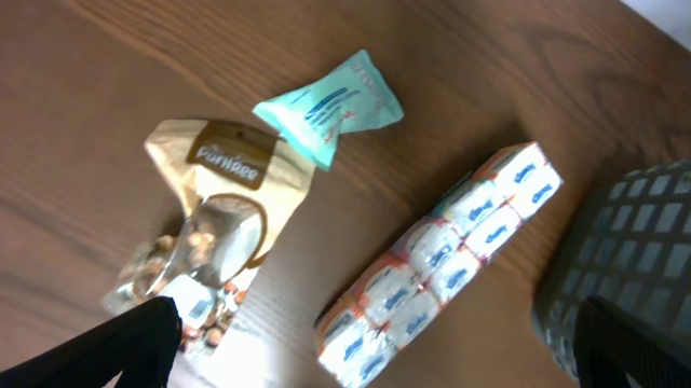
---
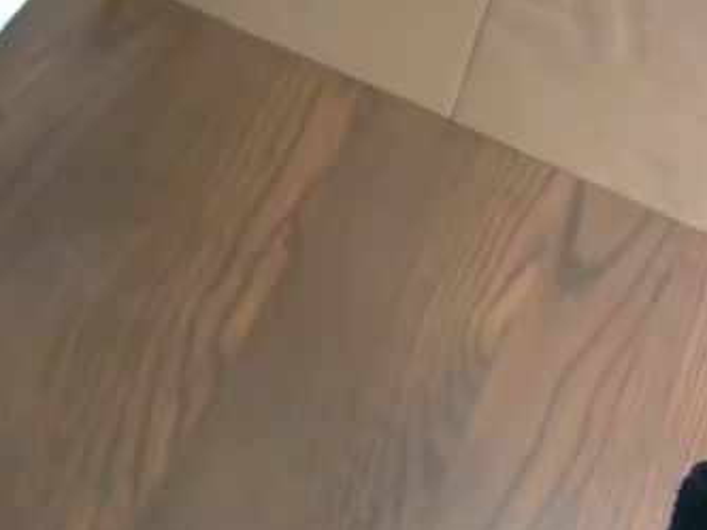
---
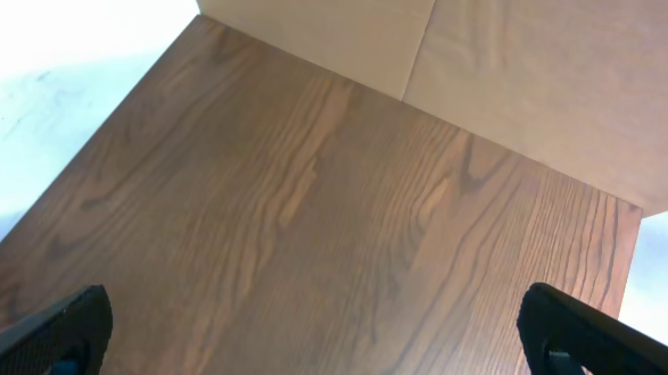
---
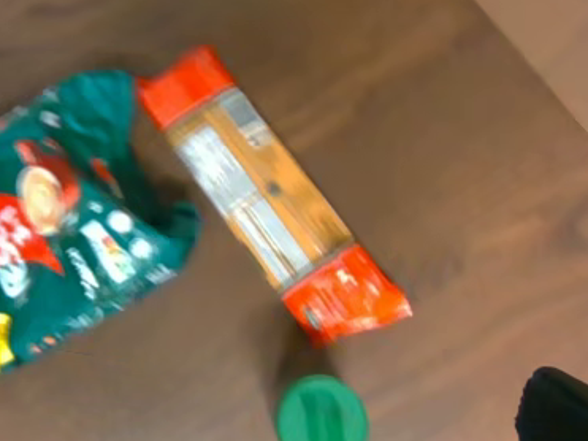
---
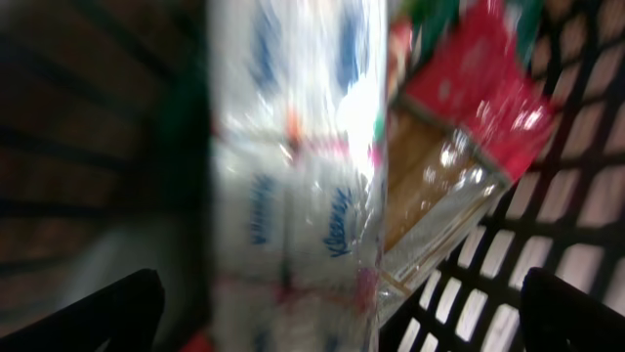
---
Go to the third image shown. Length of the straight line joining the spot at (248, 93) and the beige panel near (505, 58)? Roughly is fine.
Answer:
About 39 centimeters apart.
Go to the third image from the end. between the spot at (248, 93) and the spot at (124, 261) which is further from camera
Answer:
Farther: the spot at (248, 93)
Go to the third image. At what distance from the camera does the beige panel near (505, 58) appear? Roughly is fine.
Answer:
45 centimeters from the camera.
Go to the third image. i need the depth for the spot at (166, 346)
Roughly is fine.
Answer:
47 centimeters from the camera.
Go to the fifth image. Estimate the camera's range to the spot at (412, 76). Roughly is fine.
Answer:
About 19 centimeters from the camera.
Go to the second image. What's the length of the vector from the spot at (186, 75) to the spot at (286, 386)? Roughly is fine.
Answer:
Straight line: 30 centimeters.
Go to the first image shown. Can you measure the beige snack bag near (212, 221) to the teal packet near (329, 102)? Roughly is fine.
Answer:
15 centimeters or so.
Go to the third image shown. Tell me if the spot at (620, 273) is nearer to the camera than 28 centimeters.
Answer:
no
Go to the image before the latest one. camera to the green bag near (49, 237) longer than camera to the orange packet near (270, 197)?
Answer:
no
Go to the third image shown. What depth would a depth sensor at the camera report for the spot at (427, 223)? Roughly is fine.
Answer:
I'd estimate 54 centimeters.
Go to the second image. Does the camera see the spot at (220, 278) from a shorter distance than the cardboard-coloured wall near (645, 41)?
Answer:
no
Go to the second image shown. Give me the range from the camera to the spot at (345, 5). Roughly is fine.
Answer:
Around 56 centimeters.
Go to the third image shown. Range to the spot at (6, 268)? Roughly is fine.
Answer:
I'd say 50 centimeters.
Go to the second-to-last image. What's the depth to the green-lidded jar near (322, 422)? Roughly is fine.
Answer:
37 centimeters from the camera.
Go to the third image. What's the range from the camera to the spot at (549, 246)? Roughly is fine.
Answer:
That's 54 centimeters.
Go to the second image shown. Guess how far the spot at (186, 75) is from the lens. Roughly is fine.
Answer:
Maybe 62 centimeters.
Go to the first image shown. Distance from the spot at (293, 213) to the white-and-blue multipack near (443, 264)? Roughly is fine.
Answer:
That's roughly 16 centimeters.
